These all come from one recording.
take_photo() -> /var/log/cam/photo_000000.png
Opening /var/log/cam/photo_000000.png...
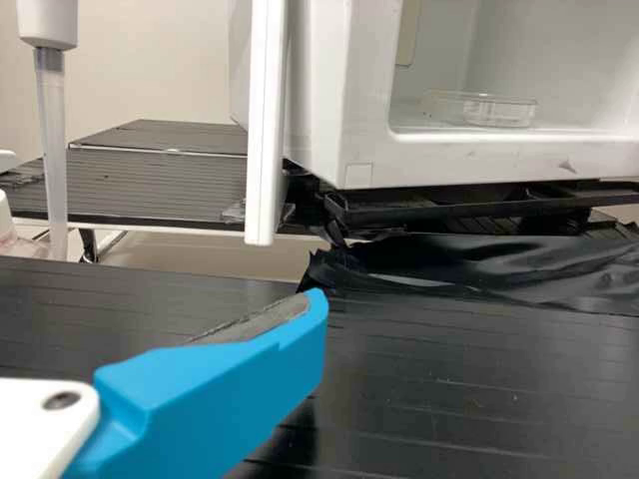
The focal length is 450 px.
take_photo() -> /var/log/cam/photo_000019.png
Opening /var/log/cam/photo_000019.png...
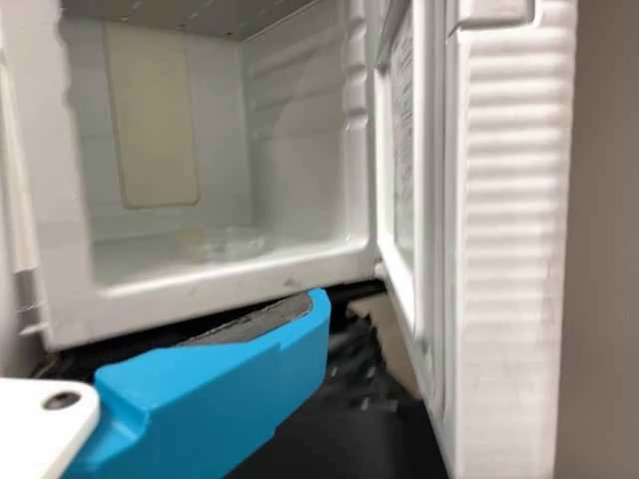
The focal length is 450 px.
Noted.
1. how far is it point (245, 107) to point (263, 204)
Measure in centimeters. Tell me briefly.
roughly 13 centimeters
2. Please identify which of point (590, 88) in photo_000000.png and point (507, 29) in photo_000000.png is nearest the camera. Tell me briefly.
Going with point (590, 88) in photo_000000.png.
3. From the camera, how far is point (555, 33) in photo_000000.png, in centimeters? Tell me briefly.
Roughly 44 centimeters.
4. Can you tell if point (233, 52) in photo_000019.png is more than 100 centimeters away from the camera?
No
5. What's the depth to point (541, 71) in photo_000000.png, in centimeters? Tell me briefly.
Point (541, 71) in photo_000000.png sits about 46 centimeters away.
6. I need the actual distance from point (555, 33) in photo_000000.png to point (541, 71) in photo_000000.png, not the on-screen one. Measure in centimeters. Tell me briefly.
Around 4 centimeters.
